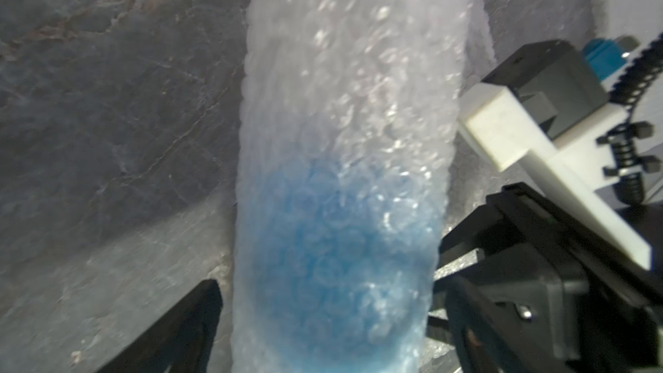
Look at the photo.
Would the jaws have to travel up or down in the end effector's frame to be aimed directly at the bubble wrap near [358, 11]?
up
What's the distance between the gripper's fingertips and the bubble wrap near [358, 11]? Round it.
9cm
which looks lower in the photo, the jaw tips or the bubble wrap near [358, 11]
the jaw tips
